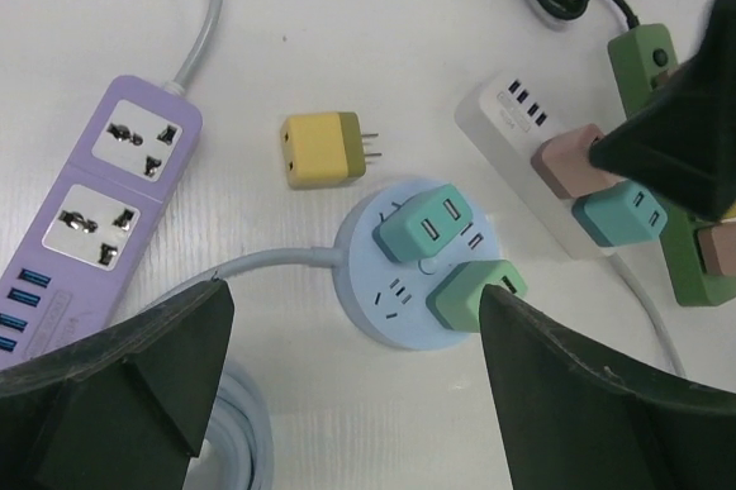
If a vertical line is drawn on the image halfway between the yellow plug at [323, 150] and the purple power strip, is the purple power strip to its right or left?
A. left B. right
A. left
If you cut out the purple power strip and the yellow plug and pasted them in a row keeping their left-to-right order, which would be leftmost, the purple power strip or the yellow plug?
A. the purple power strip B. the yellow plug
A. the purple power strip
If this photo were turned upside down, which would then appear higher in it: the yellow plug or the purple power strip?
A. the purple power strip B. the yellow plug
A. the purple power strip
